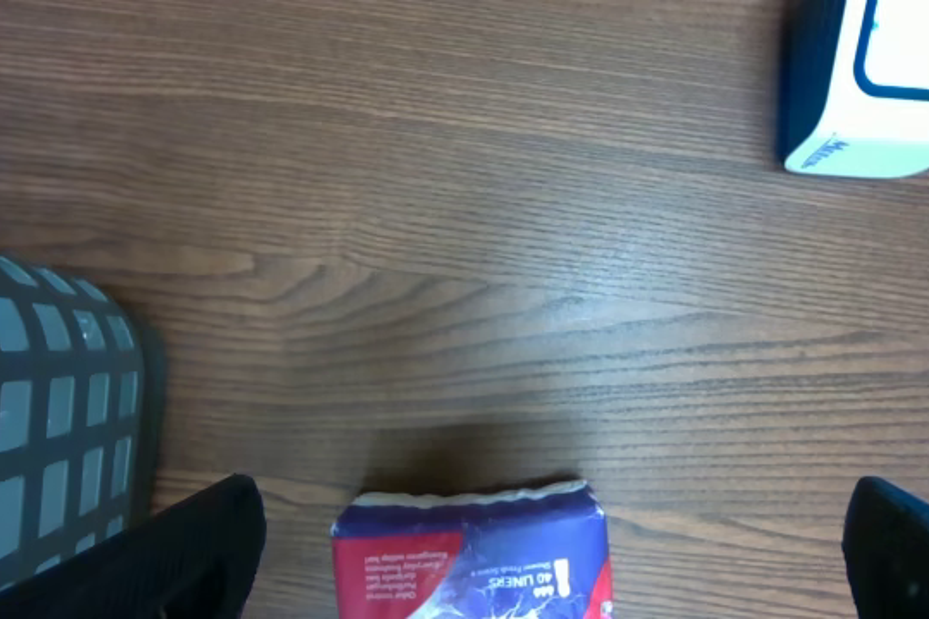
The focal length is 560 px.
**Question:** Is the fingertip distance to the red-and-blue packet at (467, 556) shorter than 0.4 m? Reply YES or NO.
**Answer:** YES

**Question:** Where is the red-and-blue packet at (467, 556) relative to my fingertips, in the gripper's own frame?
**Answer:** 0.034 m to the left, 0.137 m down, 0.105 m forward

